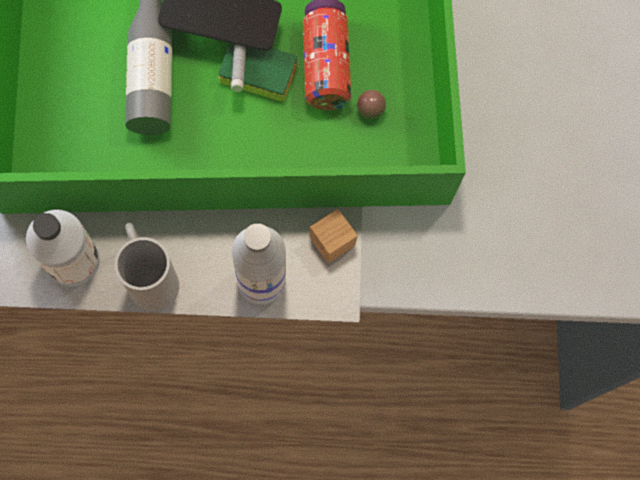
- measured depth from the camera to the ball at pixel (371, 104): 1.30 metres
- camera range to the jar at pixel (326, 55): 1.29 metres
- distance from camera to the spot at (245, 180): 1.19 metres
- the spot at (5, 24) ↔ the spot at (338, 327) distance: 1.04 metres
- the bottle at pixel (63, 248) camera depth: 1.14 metres
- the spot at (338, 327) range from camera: 2.08 metres
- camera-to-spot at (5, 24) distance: 1.28 metres
